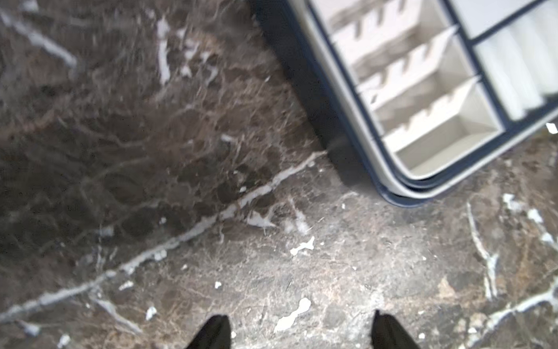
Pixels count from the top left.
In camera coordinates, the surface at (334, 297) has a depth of 183 mm.
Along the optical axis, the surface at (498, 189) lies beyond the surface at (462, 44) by 70 mm.
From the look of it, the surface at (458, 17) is 114 mm from the camera.
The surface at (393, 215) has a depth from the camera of 183 mm.
